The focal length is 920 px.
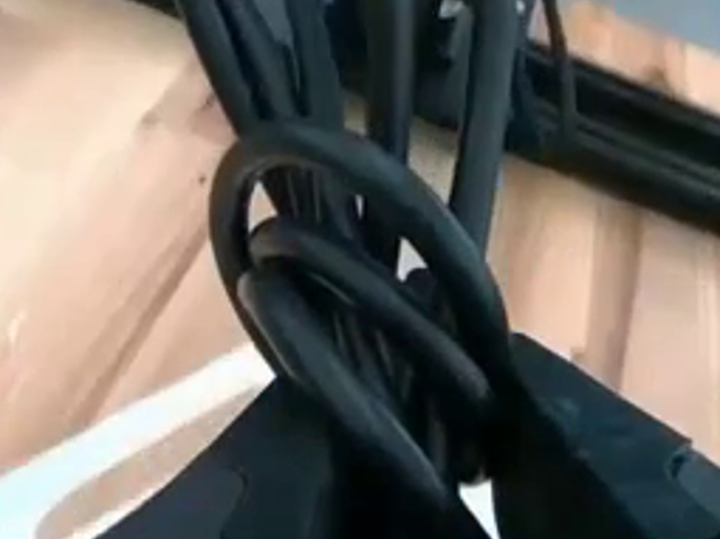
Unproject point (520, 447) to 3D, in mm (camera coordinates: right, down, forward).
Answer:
(16, 17, 90)

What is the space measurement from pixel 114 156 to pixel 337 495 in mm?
271

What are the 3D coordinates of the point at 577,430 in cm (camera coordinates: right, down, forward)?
(1.9, 1.4, 8.1)

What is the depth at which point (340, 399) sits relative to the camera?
8.5cm

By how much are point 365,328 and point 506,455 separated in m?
0.019

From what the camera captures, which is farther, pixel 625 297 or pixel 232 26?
pixel 625 297

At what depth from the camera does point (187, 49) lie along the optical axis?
393mm

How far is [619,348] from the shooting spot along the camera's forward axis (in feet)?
1.130

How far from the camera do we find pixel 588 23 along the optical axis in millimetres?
502

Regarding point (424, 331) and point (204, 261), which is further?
point (204, 261)

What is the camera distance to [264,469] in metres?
0.072

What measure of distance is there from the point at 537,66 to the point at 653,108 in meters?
0.060

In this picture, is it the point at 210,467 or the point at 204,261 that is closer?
the point at 210,467

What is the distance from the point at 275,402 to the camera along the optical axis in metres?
0.086

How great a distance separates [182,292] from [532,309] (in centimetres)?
13.0

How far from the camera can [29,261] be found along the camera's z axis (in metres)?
0.288

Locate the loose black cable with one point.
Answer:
(351, 235)

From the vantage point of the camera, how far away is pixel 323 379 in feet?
0.284
